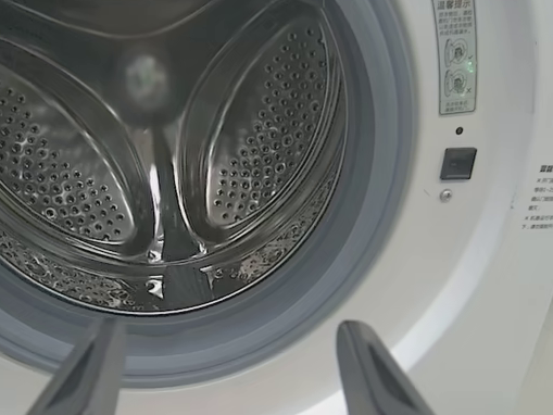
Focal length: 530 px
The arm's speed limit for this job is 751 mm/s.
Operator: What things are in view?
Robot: Washing machine, metal drum, rubber seal, labels, door latch, gripper fingers
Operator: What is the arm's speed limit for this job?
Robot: 751 mm/s
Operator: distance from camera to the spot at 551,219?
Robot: Approximately 34.5cm
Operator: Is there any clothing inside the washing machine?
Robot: No, none is visible
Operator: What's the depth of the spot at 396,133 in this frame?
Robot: Approximately 31.3cm
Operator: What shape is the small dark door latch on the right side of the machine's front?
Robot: The small dark latch is roughly square.
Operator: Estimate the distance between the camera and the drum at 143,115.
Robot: Approximately 35.1cm
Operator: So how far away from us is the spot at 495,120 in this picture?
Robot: Approximately 32.3cm
